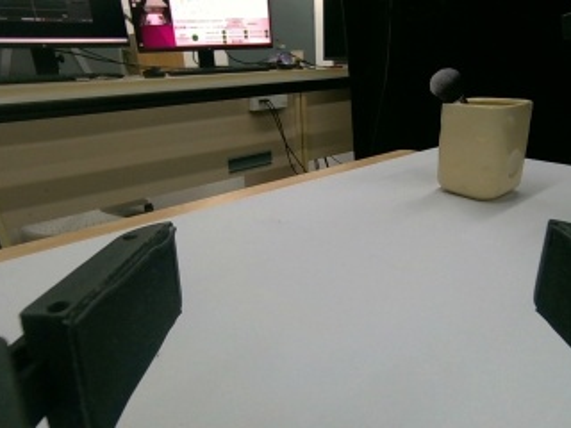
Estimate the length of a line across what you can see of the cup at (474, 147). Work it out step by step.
Actual size ≈ 9.7 cm
Endpoints: (439, 145), (525, 150)
Size in the image = √((525 - 439)² + (150 - 145)²) = 86 px
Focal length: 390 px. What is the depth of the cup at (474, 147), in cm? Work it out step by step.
Depth = focal length × actual size / size in the image = 390 × 9.7 / 86 = 44.0 cm
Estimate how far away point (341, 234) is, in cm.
38.8
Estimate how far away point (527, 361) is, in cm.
21.6
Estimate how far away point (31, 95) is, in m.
1.08
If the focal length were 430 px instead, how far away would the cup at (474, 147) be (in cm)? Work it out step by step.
Depth = focal length × actual size / size in the image = 430 × 9.7 / 86 = 48.5 cm
